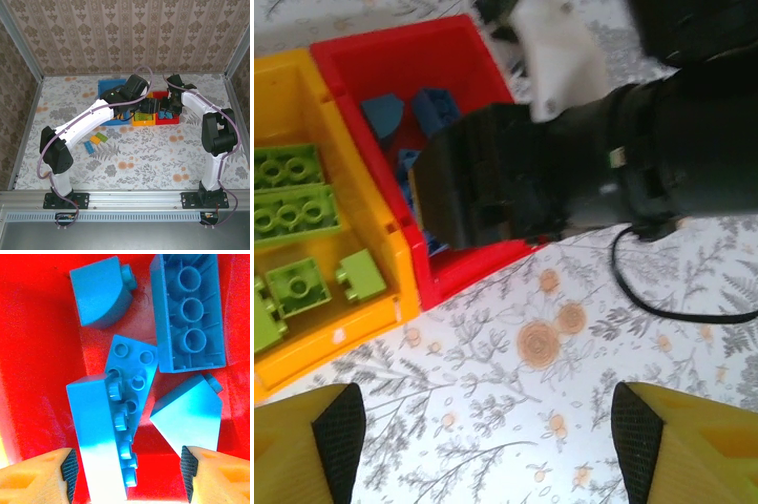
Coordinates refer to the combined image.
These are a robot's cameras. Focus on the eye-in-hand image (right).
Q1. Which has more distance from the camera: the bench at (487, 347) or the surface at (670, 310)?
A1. The surface at (670, 310)

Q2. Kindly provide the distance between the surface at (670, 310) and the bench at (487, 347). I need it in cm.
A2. About 20.1 centimetres

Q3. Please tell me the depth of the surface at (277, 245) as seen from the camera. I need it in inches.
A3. About 10.4 inches

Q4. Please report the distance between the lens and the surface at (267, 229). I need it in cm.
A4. About 25.7 centimetres

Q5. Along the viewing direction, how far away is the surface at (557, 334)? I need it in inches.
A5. About 14.1 inches

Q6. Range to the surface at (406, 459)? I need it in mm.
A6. About 286 millimetres

